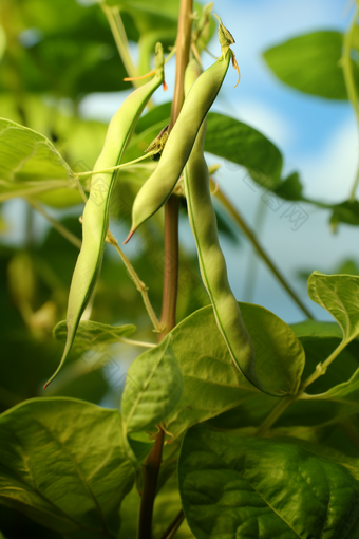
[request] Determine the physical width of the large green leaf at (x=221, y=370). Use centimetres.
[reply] Just about 5.7 centimetres.
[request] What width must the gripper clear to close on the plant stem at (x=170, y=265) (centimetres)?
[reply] Somewhere near 0.5 centimetres.
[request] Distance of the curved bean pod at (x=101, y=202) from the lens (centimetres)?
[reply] Roughly 22.4 centimetres from the viewpoint.
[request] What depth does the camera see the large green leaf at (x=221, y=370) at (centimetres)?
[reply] 24.2 centimetres, roughly.
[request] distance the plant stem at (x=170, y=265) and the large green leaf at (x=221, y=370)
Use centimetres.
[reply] Best guess: 4.3 centimetres.
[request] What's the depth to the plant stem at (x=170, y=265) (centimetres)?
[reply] Estimated at 24.7 centimetres.
